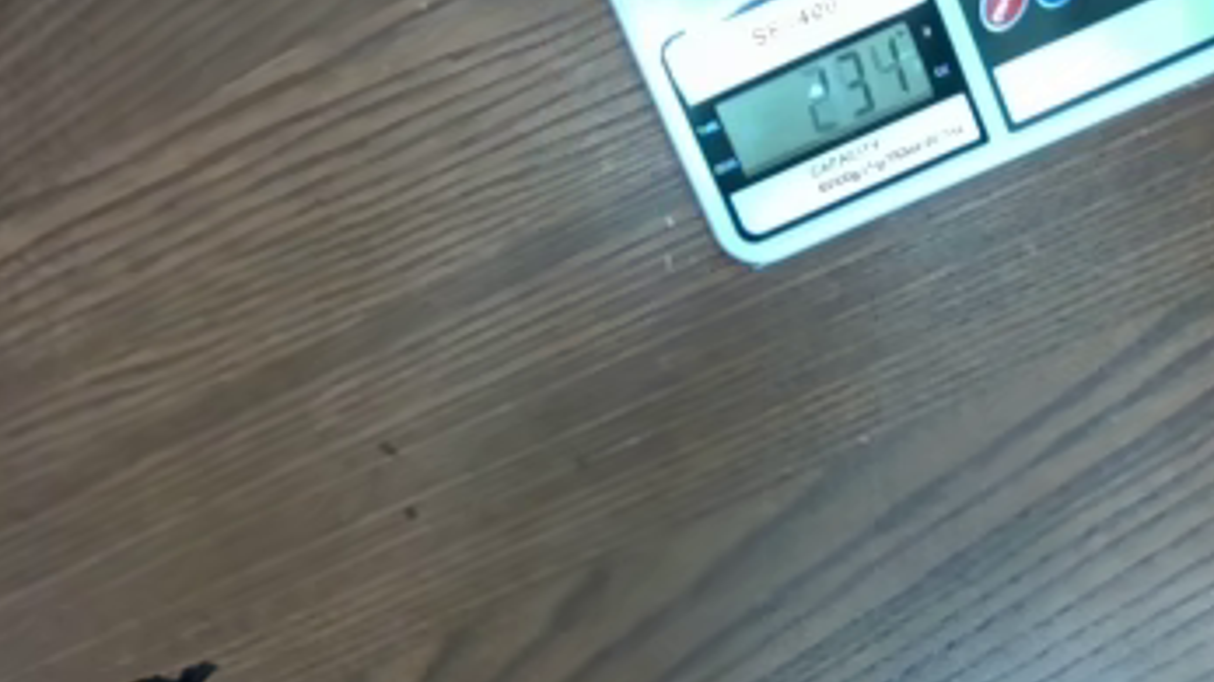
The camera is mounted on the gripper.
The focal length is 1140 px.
Need to know how long the display seen at (851,85) is before moving on. [inches] 2.0
In this image, is the display seen at (851,85) narrower than 2 in? (yes/no) Yes.
